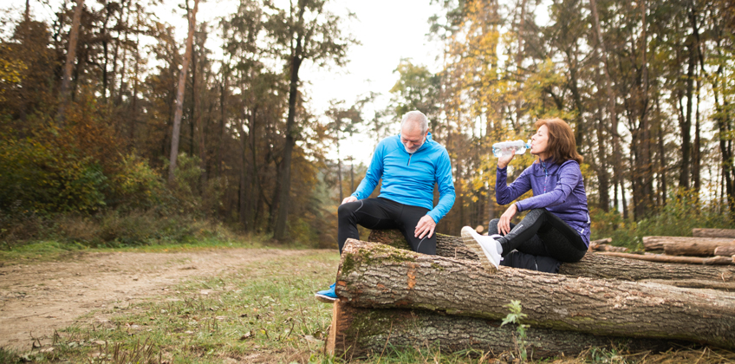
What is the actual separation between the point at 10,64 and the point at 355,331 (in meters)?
10.2

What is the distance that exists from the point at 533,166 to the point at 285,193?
54.0 ft

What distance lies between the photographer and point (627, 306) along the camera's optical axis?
106 inches

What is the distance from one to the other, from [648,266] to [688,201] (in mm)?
7919

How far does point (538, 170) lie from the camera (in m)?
3.82

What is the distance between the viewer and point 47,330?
311cm

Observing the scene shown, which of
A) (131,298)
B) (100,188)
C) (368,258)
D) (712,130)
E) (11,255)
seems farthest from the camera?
(712,130)

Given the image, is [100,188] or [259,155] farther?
[259,155]

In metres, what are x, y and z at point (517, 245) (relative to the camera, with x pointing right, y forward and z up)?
(1.21, 3.06, -0.51)

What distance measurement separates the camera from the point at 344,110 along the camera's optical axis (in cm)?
2567

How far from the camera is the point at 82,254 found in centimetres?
798

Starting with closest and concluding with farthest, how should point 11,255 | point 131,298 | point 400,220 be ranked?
point 400,220
point 131,298
point 11,255

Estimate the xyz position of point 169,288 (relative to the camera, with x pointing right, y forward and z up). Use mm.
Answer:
(-2804, 5367, -1503)

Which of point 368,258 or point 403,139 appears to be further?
point 403,139

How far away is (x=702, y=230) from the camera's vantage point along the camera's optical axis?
6969 mm

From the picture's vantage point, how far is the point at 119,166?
461 inches

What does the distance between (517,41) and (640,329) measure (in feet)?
50.6

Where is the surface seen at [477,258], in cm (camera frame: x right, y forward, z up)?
(107, 370, -75)

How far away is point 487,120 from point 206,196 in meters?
13.6

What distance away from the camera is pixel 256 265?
931 centimetres

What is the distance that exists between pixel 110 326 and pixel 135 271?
3831 mm

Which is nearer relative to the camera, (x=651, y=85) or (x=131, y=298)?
(x=131, y=298)

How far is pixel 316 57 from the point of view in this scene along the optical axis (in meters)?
18.6
